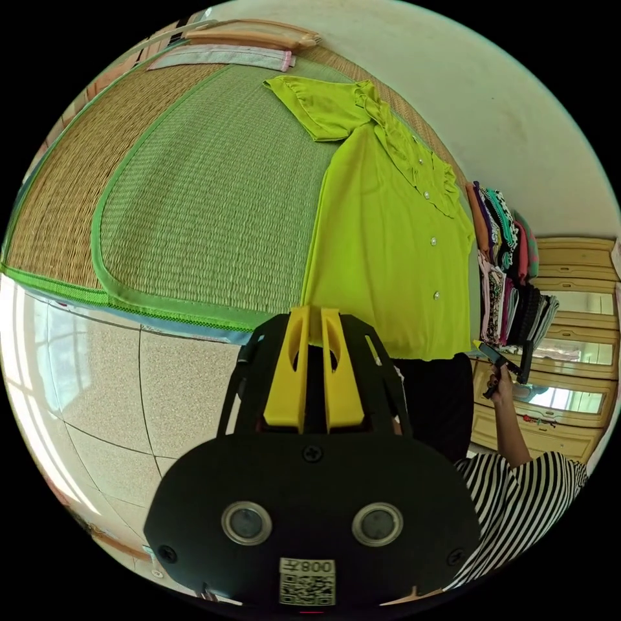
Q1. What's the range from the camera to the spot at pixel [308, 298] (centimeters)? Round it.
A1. 26 cm

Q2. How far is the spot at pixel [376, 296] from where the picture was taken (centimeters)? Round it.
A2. 35 cm

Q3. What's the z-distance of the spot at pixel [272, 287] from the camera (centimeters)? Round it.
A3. 25 cm

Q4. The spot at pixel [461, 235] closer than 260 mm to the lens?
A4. No

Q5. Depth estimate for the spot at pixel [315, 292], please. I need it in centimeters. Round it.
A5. 27 cm

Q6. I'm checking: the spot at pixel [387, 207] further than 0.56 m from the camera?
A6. No

